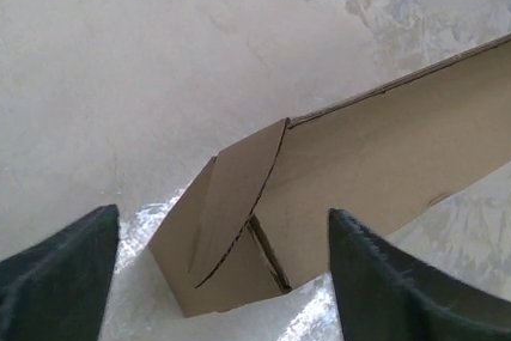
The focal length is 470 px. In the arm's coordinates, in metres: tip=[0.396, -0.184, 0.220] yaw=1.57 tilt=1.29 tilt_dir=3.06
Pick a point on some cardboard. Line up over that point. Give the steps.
Cardboard: pixel (387, 153)
Going straight down, the gripper lands at: (218, 219)
Offset right in the picture ~ 0.085 m
Offset up in the picture ~ 0.045 m
Picture right, in the arm's axes = (cos(yaw), sin(yaw)) = (cos(1.57), sin(1.57)) = (0.001, 1.000)
Picture up, in the arm's axes = (-sin(yaw), cos(yaw)) = (-1.000, 0.001)
Move = offset right * picture right + offset up * picture up = 0.085 * (0.001, 1.000) + 0.045 * (-1.000, 0.001) = (-0.045, 0.085) m
Target = tip + move = (0.396, -0.184) + (-0.045, 0.085) = (0.351, -0.099) m
Distance to move = sqrt((-0.045)**2 + 0.085**2) = 0.096 m
Lined up to begin with (within 0.02 m)? 0.096 >= 0.02, so no
